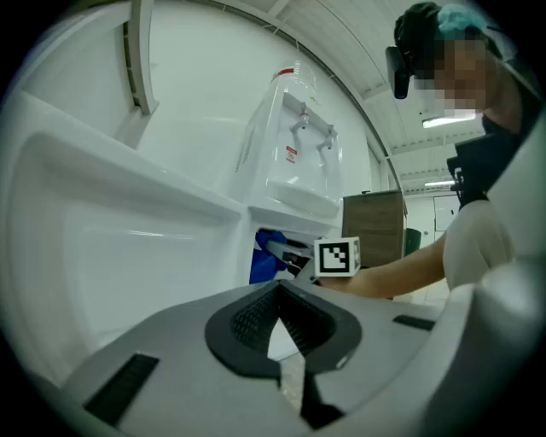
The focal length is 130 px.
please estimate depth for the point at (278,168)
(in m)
0.291

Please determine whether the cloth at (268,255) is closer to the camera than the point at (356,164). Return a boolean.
true

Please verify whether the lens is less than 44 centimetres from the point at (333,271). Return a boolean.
true

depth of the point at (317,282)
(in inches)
8.4

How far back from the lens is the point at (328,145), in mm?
346

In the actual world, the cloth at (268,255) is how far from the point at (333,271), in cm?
15.5

